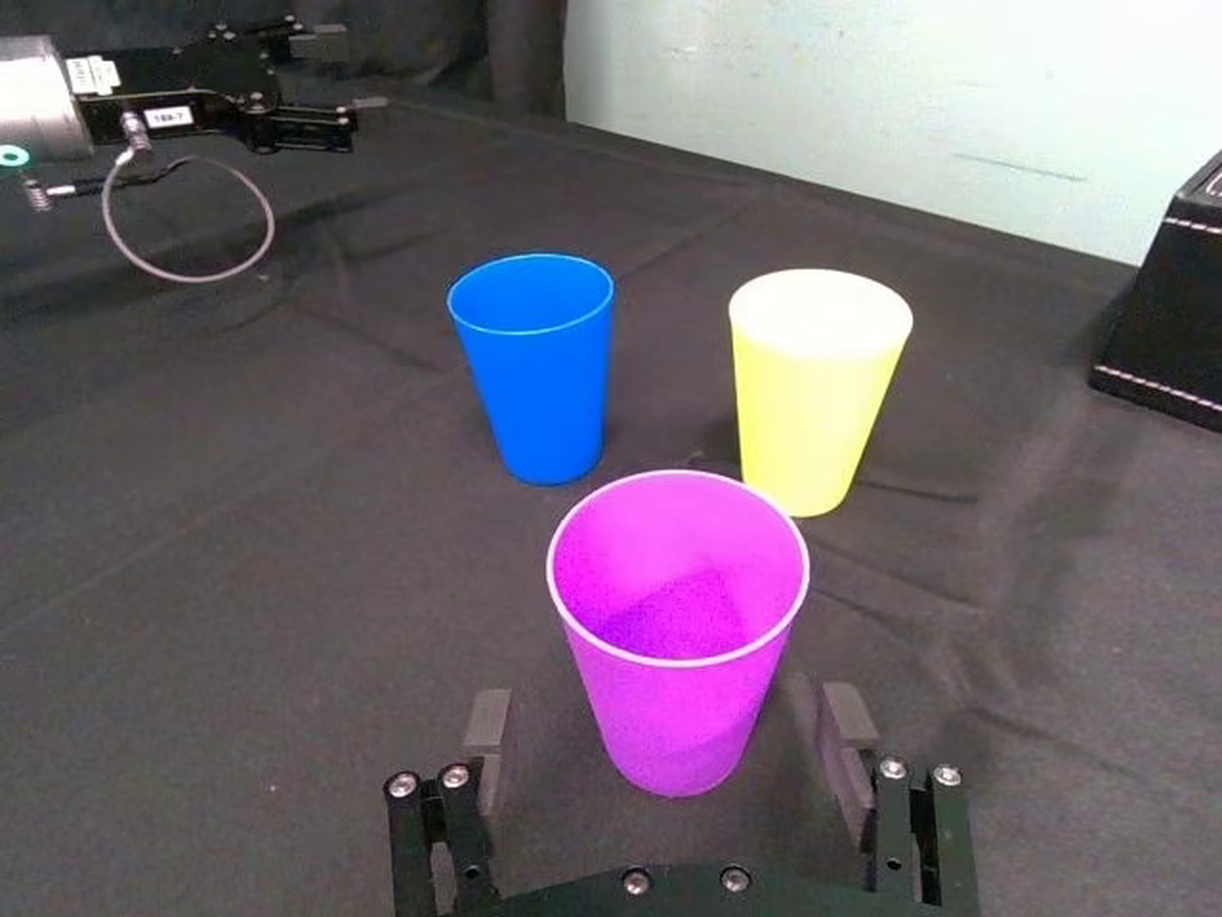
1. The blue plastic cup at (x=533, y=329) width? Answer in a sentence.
The blue plastic cup at (x=533, y=329) is approximately 52 mm in width.
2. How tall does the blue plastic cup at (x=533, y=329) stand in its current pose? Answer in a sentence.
The blue plastic cup at (x=533, y=329) rises 81 mm from the work surface.
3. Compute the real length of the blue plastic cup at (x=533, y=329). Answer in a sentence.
The physical length of the blue plastic cup at (x=533, y=329) comes to roughly 95 mm.
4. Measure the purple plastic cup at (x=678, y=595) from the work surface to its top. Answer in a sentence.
As it sits, the purple plastic cup at (x=678, y=595) is 83 mm tall.
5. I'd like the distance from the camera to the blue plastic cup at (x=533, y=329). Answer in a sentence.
By my estimate, the blue plastic cup at (x=533, y=329) is 324 mm from the camera.
